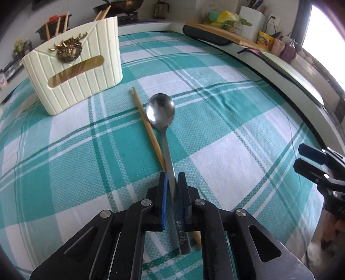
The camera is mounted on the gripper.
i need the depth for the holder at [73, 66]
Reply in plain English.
About 129mm from the camera.
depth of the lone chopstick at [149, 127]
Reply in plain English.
It's 157mm away.
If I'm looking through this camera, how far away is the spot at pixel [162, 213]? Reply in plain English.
Approximately 72mm.
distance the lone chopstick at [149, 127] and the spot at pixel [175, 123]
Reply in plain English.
Around 35mm, point to point.
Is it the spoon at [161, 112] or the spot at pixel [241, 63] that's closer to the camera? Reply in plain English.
The spoon at [161, 112].
